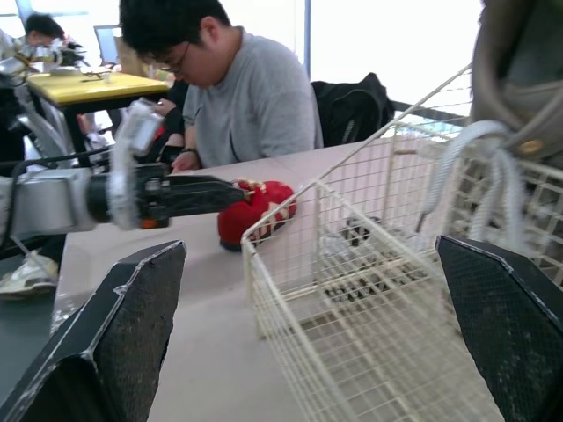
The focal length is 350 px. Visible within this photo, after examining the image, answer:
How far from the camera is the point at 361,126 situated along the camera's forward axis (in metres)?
0.95

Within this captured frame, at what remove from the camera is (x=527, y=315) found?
0.07m

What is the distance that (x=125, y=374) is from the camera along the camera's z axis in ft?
0.21

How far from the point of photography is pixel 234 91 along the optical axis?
86.2cm

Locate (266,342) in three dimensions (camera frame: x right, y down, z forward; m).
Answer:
(-0.012, 0.114, 0.306)

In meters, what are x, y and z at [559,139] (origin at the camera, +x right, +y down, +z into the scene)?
(0.129, -0.035, 0.157)

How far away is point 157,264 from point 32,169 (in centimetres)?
32.9

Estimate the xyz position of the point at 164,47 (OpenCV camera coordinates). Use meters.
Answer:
(-0.261, -0.378, 0.775)

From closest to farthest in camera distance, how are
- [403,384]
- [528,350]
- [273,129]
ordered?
[528,350] → [403,384] → [273,129]

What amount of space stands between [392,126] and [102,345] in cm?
25.1

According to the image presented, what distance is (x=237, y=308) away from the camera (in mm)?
342

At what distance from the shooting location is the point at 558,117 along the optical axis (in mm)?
156

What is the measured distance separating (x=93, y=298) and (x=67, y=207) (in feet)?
0.97

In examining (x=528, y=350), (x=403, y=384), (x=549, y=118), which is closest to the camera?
(x=528, y=350)

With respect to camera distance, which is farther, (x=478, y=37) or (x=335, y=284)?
(x=335, y=284)

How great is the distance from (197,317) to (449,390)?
0.734 feet

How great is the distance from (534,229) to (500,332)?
13.1cm

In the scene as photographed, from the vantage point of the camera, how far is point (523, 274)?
69 mm

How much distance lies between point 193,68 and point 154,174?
0.59 metres

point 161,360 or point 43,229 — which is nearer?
point 161,360

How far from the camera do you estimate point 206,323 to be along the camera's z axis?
32.6cm

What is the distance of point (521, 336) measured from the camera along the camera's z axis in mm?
66

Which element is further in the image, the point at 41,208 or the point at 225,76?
the point at 225,76
